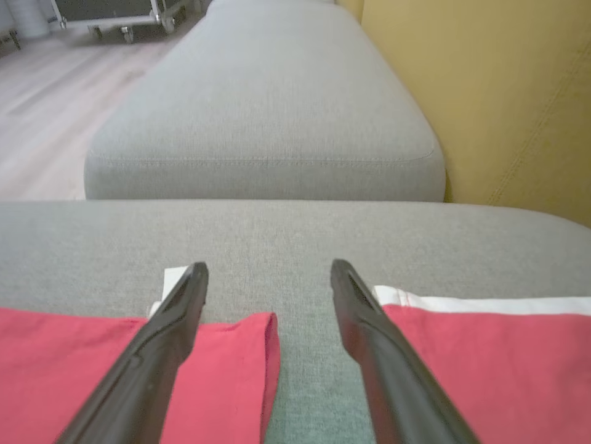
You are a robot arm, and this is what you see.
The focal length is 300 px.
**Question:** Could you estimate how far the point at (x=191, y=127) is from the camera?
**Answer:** 44.2 centimeters

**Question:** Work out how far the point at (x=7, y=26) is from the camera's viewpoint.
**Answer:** 197.9 centimeters

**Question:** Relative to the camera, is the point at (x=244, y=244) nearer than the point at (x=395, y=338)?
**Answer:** no

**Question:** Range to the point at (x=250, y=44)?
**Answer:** 70.2 centimeters

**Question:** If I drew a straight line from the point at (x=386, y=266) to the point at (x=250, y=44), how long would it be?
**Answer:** 65.6 centimeters

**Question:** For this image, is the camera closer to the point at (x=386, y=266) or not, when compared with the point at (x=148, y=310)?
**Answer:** no

